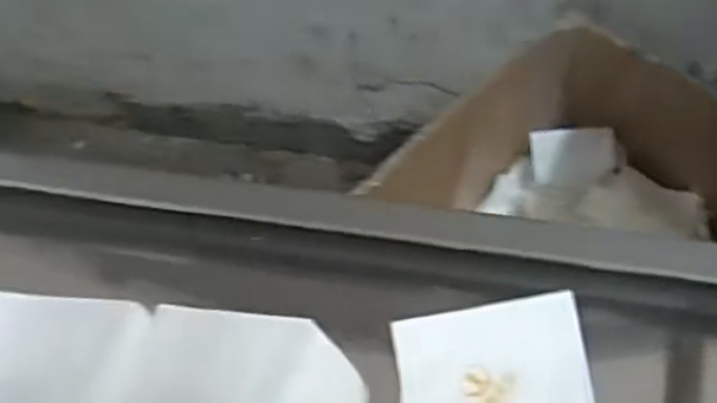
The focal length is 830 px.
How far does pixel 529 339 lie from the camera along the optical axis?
51.0 centimetres

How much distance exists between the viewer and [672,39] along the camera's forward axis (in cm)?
146.0

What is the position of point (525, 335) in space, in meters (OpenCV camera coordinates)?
(0.105, 0.084, 0.511)

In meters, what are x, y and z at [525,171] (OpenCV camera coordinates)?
(0.225, -0.040, 1.097)

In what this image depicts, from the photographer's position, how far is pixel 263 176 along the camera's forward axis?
77.04 inches

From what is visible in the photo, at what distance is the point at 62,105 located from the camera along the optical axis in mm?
2123

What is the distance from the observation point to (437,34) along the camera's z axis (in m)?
1.538

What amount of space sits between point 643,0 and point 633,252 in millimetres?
913

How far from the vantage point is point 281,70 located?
1.786 metres

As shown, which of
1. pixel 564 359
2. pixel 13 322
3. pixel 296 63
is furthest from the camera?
pixel 296 63

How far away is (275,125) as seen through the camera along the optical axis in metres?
1.865

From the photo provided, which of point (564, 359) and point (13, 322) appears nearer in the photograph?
point (564, 359)

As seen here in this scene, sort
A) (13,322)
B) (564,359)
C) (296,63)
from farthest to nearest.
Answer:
(296,63) → (13,322) → (564,359)

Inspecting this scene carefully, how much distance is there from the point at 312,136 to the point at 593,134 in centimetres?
91.6

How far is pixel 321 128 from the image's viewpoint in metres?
1.834

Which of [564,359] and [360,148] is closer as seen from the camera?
[564,359]

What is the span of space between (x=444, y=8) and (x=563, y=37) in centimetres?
54.6

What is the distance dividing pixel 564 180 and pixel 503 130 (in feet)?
0.353

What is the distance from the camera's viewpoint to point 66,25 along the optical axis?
1.878 meters

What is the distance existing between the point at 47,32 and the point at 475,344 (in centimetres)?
165.3

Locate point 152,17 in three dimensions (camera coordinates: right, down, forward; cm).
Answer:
(-40.3, -37.4, 180.0)

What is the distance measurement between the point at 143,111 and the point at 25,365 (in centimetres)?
141.8
